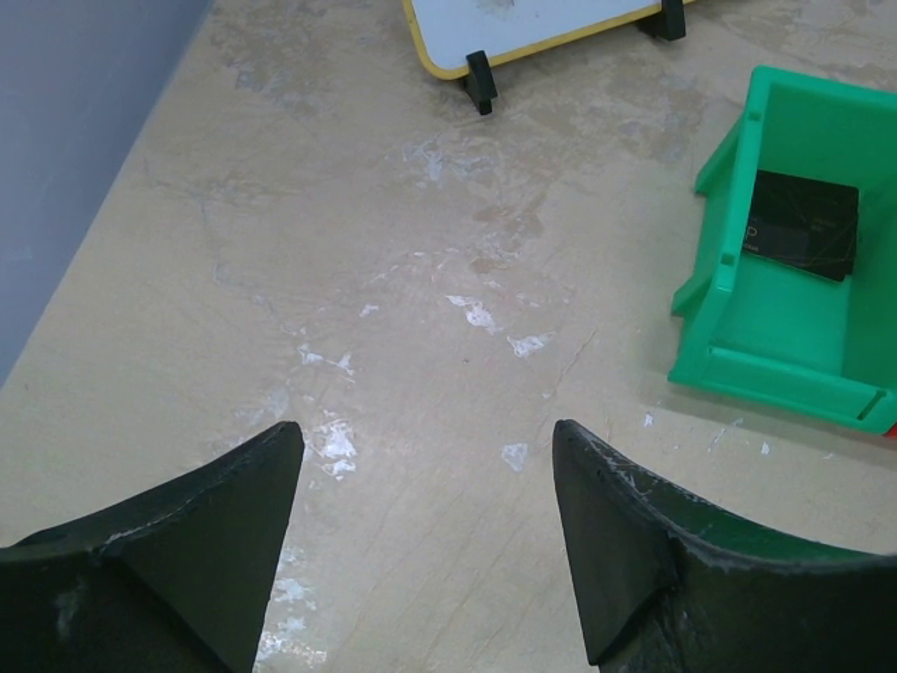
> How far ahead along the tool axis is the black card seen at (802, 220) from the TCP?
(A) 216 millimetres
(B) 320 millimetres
(A) 216 millimetres
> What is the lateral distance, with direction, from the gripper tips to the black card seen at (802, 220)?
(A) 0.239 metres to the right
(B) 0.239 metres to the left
(A) 0.239 metres to the right
